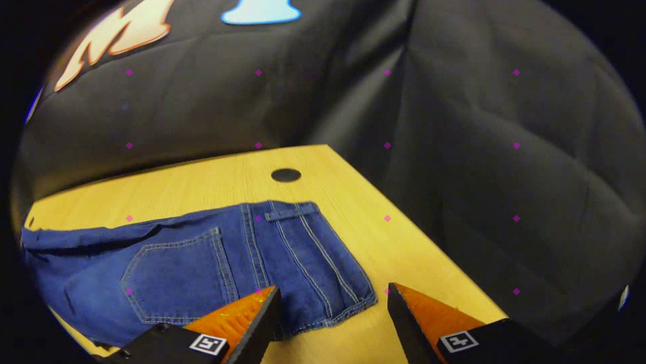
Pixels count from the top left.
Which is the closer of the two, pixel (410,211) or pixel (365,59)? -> pixel (365,59)
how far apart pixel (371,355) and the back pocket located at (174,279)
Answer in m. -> 0.193
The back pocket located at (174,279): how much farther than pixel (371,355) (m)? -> 0.037
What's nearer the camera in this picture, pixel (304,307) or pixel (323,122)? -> pixel (304,307)
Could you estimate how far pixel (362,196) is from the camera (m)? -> 0.323
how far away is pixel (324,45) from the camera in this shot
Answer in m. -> 0.404
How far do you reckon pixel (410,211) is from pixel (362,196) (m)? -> 0.430
